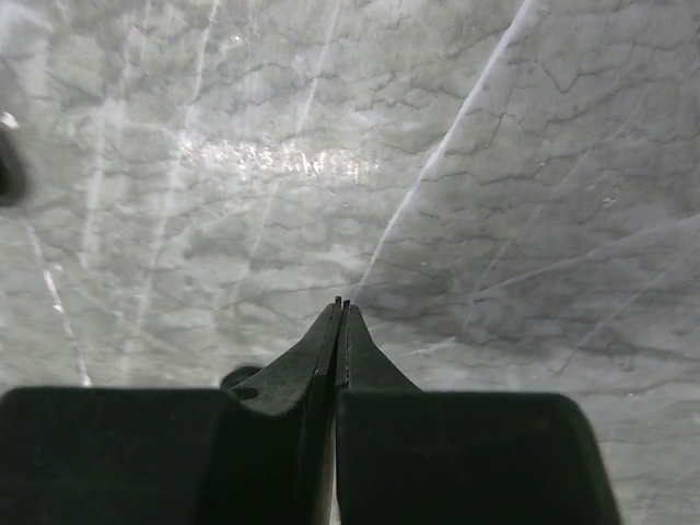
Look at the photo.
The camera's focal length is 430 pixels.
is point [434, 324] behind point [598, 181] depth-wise yes
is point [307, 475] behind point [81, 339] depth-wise no
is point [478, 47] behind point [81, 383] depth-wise no
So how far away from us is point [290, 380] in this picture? 8.2 cm
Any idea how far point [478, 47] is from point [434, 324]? 8.9 cm
